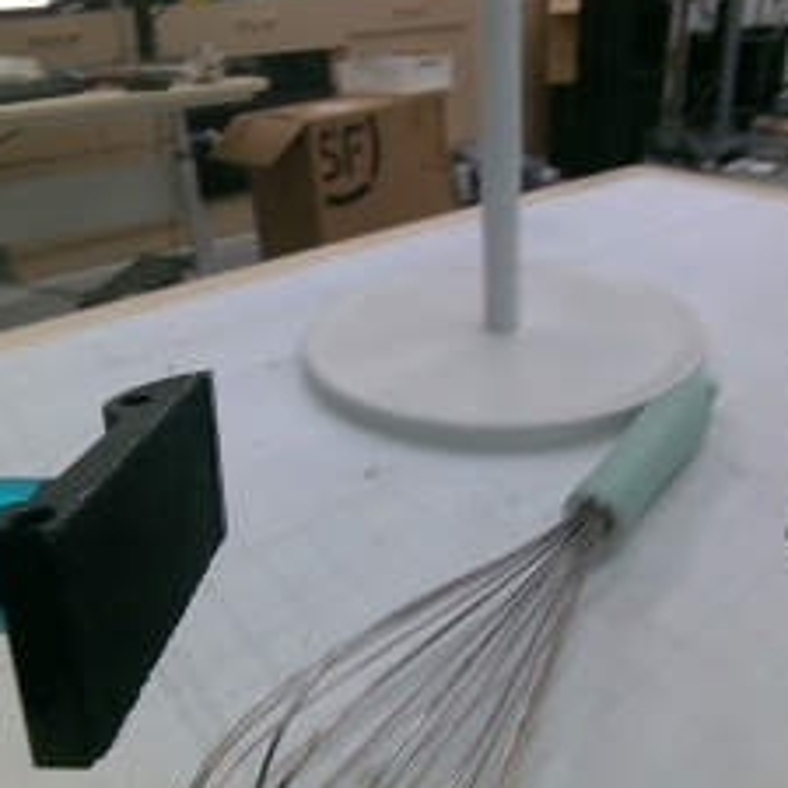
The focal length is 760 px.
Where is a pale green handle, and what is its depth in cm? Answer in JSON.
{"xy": [660, 443], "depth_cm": 28.5}
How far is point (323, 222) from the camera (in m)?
1.919
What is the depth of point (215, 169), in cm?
268.6
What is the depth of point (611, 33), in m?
2.182
